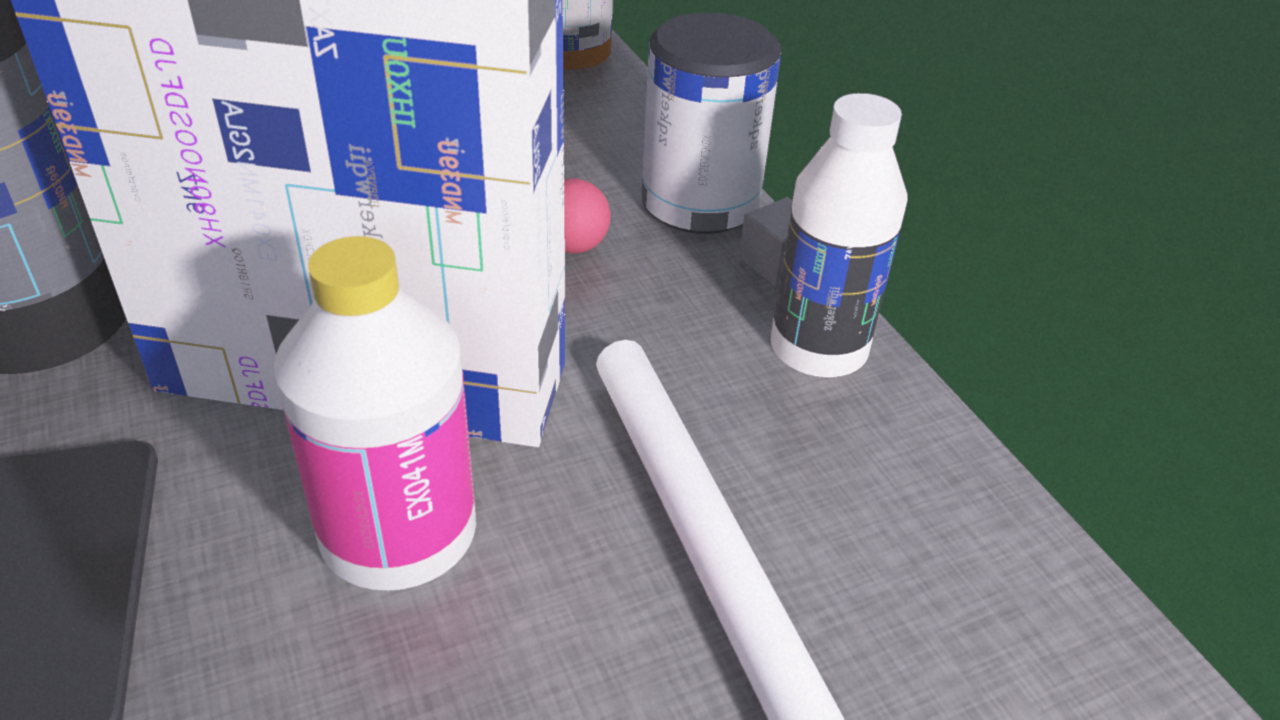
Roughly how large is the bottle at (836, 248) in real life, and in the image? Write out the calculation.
True size ≈ 14.5 cm
Opposite edges: (807, 373), (874, 95)
Size in pixels = √((874 - 807)² + (373 - 95)²) = 286 px
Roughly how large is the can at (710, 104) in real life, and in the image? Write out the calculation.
True size ≈ 12.6 cm
Opposite edges: (702, 233), (717, 13)
Size in pixels = √((717 - 702)² + (233 - 13)²) = 221 px
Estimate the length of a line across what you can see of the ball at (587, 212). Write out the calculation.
True size ≈ 3.9 cm
Opposite edges: (587, 181), (587, 250)
Size in pixels = 250 - 181 = 69 px
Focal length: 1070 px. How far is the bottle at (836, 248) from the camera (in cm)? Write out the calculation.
Depth = focal length × true size / size in pixels = 1070 × 14.5 / 286 = 54.2 cm
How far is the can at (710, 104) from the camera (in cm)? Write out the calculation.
Depth = focal length × true size / size in pixels = 1070 × 12.6 / 221 = 61.0 cm
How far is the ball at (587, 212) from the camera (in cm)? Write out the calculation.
Depth = focal length × true size / size in pixels = 1070 × 3.9 / 69 = 60.5 cm
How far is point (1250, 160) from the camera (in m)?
2.608
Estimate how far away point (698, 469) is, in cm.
47.2
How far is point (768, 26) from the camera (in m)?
3.053
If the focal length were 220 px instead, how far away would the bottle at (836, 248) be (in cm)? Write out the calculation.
Depth = focal length × true size / size in pixels = 220 × 14.5 / 286 = 11.2 cm
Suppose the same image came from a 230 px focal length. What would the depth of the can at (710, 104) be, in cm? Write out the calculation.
Depth = focal length × true size / size in pixels = 230 × 12.6 / 221 = 13.1 cm
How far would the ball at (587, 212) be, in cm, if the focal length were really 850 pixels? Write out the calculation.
Depth = focal length × true size / size in pixels = 850 × 3.9 / 69 = 48.0 cm
